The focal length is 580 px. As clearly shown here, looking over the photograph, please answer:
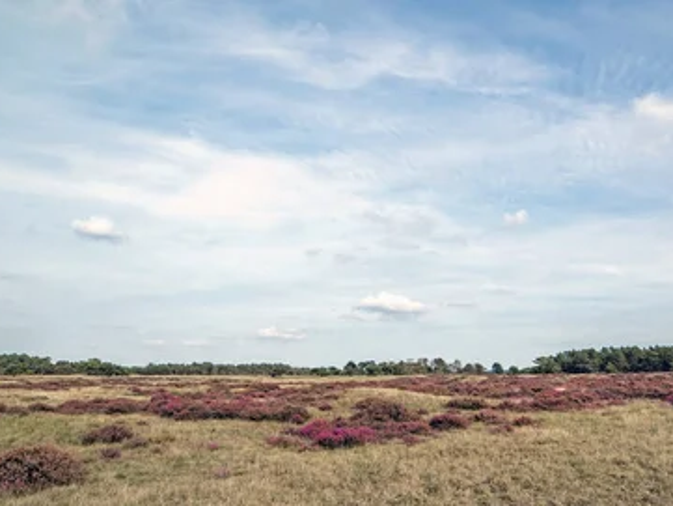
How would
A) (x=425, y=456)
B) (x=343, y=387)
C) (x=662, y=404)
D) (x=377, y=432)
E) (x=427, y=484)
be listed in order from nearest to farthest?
(x=427, y=484)
(x=425, y=456)
(x=377, y=432)
(x=662, y=404)
(x=343, y=387)

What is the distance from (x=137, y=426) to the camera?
24328 millimetres

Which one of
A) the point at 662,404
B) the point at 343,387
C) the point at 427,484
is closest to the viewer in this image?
the point at 427,484

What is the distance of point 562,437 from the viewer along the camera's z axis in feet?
60.0

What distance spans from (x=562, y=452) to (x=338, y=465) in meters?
6.26

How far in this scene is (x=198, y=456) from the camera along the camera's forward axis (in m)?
18.3

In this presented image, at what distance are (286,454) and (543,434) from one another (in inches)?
340

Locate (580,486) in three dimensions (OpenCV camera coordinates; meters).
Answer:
(5.43, 5.17, 12.59)

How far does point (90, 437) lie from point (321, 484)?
11.0m

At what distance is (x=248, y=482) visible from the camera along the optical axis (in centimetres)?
1418

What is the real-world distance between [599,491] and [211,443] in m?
12.9

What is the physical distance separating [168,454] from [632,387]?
102ft

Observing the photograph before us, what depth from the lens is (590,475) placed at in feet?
44.0

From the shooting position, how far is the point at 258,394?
40.3 m

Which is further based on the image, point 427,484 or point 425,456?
point 425,456

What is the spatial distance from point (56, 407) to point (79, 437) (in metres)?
10.2

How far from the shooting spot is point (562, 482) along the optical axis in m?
12.9

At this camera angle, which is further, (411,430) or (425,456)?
(411,430)

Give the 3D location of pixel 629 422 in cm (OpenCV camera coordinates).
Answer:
(1102, 637, 2123)

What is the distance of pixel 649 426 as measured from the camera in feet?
65.5

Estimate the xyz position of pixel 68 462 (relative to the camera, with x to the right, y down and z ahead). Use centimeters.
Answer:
(-686, 536, 1529)

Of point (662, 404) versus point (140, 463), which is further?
point (662, 404)

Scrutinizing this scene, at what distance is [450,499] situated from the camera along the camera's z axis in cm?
1217
